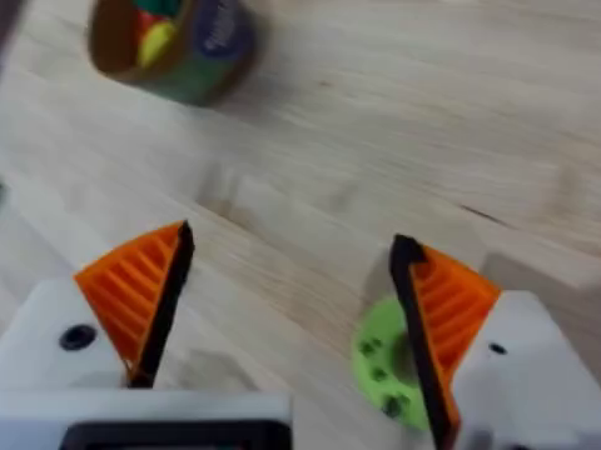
Prompt: What's the straight distance from the point at (269, 245) over to the point at (220, 295)? Measure in cm.
Response: 6.8

Prompt: What's the straight distance from the point at (354, 293) over to the point at (145, 160)? Measure in cm.
Response: 28.7

Prompt: What's the straight distance from the point at (229, 206) over to the point at (185, 123)? Measure in cm.
Response: 11.8

Prompt: depth from camera for the point at (229, 206)
Measure in cm.
Response: 42.6

Prompt: Need depth of the point at (139, 285) from the camera. Measure in cm.
Response: 16.5

